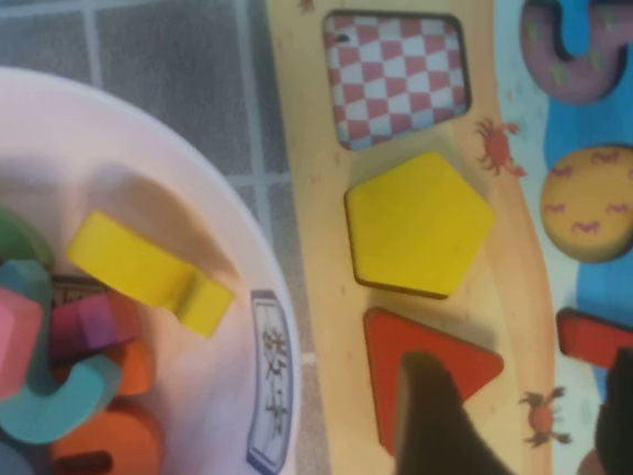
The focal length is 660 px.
The yellow pentagon @ column 420, row 225 measures 0.04 m across.
